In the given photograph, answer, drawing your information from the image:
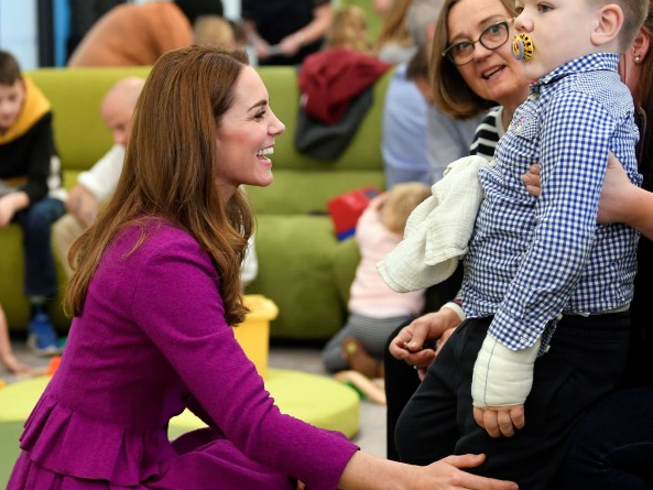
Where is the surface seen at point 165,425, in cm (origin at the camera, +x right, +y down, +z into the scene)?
(-26, 29, 197)

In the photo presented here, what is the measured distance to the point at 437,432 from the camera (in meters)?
2.03

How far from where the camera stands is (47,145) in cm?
498

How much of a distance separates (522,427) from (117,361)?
62 centimetres

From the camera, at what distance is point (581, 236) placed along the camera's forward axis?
1682mm

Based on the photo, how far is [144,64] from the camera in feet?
19.2

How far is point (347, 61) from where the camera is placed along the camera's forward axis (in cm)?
499

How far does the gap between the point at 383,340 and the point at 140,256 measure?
246cm

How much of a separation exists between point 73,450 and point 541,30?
0.94m

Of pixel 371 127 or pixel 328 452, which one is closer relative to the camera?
pixel 328 452

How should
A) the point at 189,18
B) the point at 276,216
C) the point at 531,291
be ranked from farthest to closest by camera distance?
the point at 189,18 → the point at 276,216 → the point at 531,291

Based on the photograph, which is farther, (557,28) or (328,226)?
(328,226)

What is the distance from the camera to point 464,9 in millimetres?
2530

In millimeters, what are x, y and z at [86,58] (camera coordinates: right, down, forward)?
(-1152, -893, 5800)

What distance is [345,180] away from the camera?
504 cm

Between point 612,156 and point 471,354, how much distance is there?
1.27 ft

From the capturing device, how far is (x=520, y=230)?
6.00ft

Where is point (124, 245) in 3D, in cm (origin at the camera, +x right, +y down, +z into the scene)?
(-30, 0, 183)

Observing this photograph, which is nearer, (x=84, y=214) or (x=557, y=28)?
(x=557, y=28)

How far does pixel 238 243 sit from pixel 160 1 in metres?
4.21

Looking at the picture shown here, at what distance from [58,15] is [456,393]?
680 centimetres

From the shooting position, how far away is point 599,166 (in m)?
1.69

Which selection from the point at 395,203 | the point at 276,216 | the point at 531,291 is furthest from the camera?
the point at 276,216
